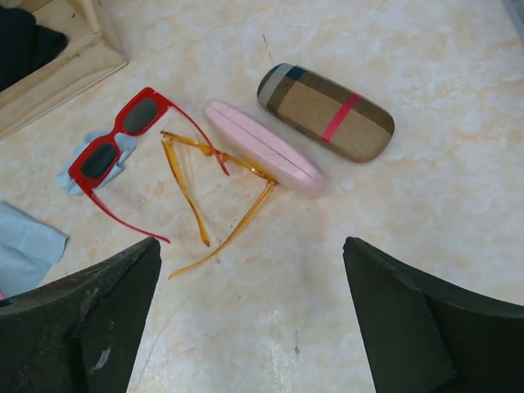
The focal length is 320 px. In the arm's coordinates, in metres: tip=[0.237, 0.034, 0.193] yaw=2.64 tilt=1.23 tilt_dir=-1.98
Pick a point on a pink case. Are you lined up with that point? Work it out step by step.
Pink case: pixel (291, 169)
Spot straight below the gripper: (301, 281)
Offset right in the image ~ 0.002 m
Offset up in the image ~ 0.094 m
Image right, in the arm's axes = (cos(yaw), sin(yaw)) = (cos(2.64), sin(2.64)) = (-0.877, 0.481)
Image up, in the arm's axes = (-sin(yaw), cos(yaw)) = (-0.481, -0.877)
Move = offset right * image right + offset up * image up = 0.002 * (-0.877, 0.481) + 0.094 * (-0.481, -0.877) = (-0.047, -0.081) m
Target = tip + move = (0.237, 0.034) + (-0.047, -0.081) = (0.190, -0.047) m
Length of the move = sqrt((-0.047)**2 + (-0.081)**2) = 0.094 m
Lined up (within 0.02 m)? 0.094 >= 0.02, so no
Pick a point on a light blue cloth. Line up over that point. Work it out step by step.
Light blue cloth: pixel (31, 246)
Spot straight below the gripper: (301, 281)
Offset right in the image ~ -0.342 m
Offset up in the image ~ 0.050 m
Image right, in the arm's axes = (cos(yaw), sin(yaw)) = (cos(2.64), sin(2.64)) = (-0.877, 0.481)
Image up, in the arm's axes = (-sin(yaw), cos(yaw)) = (-0.481, -0.877)
Move = offset right * image right + offset up * image up = -0.342 * (-0.877, 0.481) + 0.050 * (-0.481, -0.877) = (0.276, -0.208) m
Target = tip + move = (0.237, 0.034) + (0.276, -0.208) = (0.513, -0.174) m
Length of the move = sqrt(0.276**2 + (-0.208)**2) = 0.346 m
Lined up already (within 0.02 m)? 0.346 >= 0.02, so no
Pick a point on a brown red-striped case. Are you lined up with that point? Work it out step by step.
Brown red-striped case: pixel (328, 112)
Spot straight below the gripper: (301, 281)
Offset right in the image ~ 0.040 m
Offset up in the image ~ 0.162 m
Image right, in the arm's axes = (cos(yaw), sin(yaw)) = (cos(2.64), sin(2.64)) = (-0.877, 0.481)
Image up, in the arm's axes = (-sin(yaw), cos(yaw)) = (-0.481, -0.877)
Move = offset right * image right + offset up * image up = 0.040 * (-0.877, 0.481) + 0.162 * (-0.481, -0.877) = (-0.113, -0.123) m
Target = tip + move = (0.237, 0.034) + (-0.113, -0.123) = (0.124, -0.089) m
Length of the move = sqrt((-0.113)**2 + (-0.123)**2) = 0.167 m
Lined up (within 0.02 m)? 0.167 >= 0.02, so no
